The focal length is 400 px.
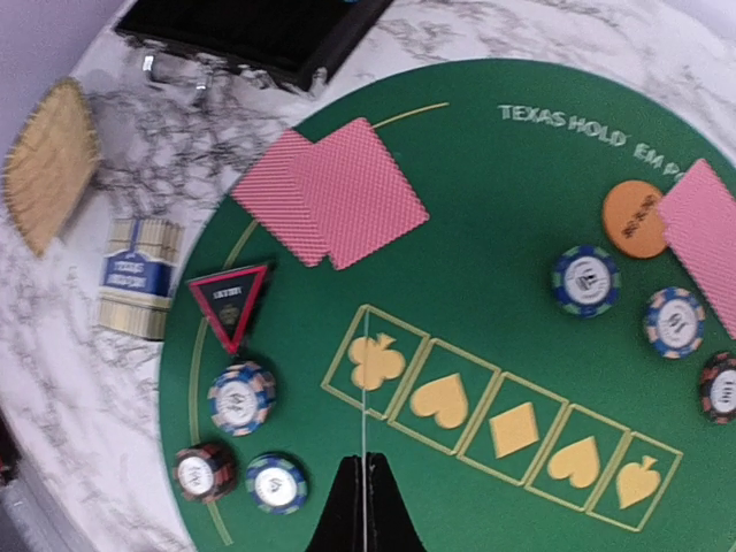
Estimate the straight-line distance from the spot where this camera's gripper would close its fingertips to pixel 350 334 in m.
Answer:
0.141

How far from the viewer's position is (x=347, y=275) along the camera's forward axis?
241mm

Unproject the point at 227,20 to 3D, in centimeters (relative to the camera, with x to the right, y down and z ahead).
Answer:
(-11.9, -22.9, 29.5)

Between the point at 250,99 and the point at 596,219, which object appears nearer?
the point at 596,219

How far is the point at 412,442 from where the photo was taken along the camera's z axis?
0.698 feet

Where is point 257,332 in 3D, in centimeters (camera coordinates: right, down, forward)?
(-6.6, 3.8, 24.9)

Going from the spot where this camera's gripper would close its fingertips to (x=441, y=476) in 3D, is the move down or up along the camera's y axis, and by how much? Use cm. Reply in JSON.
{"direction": "down", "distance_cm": 6.5}

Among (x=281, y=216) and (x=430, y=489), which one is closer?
(x=430, y=489)

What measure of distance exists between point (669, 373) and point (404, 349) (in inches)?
6.50

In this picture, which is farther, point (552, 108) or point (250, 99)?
point (250, 99)

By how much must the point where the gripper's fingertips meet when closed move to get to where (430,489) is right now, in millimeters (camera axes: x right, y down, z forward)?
(41, 74, 111)

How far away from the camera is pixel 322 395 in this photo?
0.759ft

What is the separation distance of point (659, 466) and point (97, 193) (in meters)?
0.500

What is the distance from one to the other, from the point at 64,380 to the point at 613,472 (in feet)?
1.466

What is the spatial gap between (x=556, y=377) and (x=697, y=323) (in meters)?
0.095

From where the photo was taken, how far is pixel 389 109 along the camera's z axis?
254 millimetres

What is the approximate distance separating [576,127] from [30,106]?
2.113 feet

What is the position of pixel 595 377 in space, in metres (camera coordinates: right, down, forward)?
(0.134, 0.059, 0.192)

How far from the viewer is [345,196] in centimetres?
25.1

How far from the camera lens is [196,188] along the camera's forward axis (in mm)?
287

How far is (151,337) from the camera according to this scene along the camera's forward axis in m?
0.257

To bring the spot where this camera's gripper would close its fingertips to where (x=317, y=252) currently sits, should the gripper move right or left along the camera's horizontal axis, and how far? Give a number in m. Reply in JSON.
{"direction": "left", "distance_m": 0.026}

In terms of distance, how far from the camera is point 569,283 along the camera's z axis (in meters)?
0.196

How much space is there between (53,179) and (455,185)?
415mm

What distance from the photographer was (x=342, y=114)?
26.2 cm
